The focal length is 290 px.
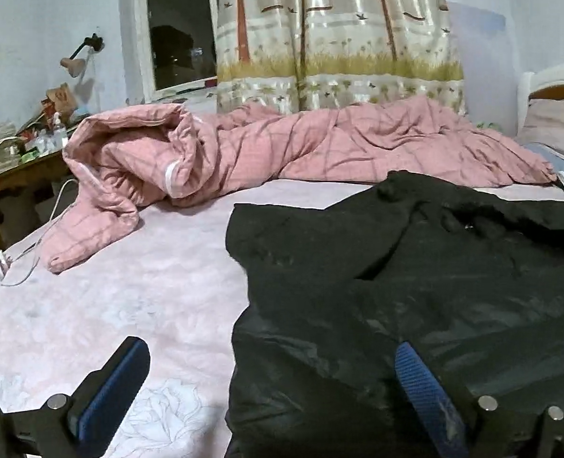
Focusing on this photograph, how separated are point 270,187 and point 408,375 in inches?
24.13

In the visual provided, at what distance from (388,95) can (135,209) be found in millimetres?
1156

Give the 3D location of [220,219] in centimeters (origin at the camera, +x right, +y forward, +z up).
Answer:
(-11.1, 51.6, 1.8)

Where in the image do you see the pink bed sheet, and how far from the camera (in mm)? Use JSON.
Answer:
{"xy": [106, 318], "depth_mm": 260}

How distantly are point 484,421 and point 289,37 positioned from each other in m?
1.384

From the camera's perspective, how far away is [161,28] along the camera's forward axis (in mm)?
1388

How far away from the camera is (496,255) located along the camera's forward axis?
27.9 centimetres

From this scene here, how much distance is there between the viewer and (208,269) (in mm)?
351

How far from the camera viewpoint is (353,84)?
3.825ft

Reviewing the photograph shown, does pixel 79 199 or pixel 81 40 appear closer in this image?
pixel 79 199

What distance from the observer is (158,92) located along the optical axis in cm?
151.4

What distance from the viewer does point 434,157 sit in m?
0.619

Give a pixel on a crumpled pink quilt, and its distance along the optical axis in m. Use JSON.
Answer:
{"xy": [272, 152], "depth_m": 0.701}

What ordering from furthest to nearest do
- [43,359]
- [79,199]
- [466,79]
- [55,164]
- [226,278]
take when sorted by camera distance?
[466,79], [55,164], [79,199], [226,278], [43,359]

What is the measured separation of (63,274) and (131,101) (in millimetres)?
1504

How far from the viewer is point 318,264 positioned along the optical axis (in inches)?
9.99

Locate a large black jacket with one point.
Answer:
(438, 299)

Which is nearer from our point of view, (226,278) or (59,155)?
(226,278)

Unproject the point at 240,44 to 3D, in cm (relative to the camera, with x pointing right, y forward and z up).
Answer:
(-17.7, 112.8, 85.0)

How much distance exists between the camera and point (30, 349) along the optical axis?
0.202 metres
